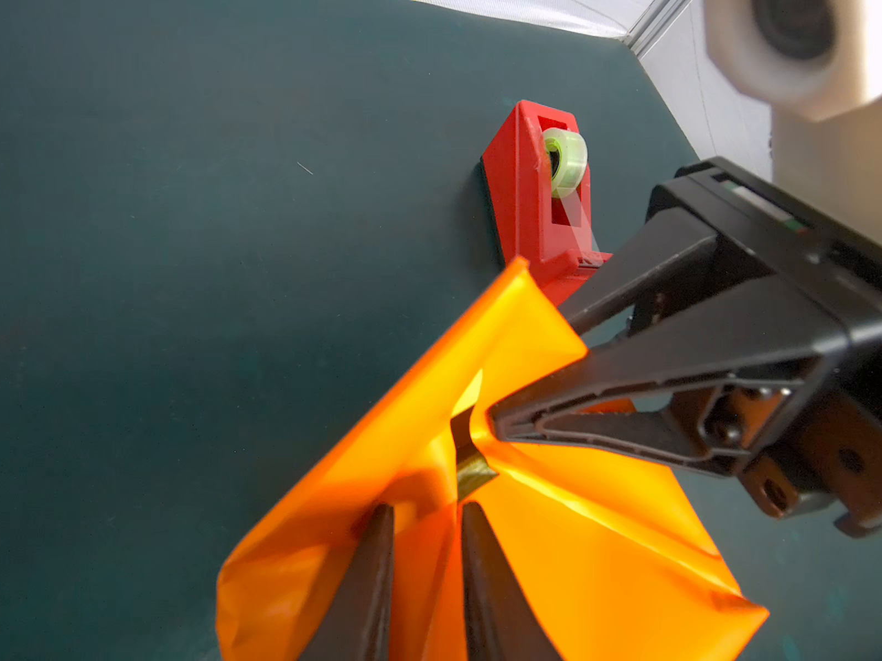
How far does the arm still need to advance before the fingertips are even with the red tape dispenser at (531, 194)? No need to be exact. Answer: About 9 inches.
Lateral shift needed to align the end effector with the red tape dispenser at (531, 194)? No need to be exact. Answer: For the red tape dispenser at (531, 194): 3 inches to the right.
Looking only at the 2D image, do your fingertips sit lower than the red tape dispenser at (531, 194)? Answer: Yes.
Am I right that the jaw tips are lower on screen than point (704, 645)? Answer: No.
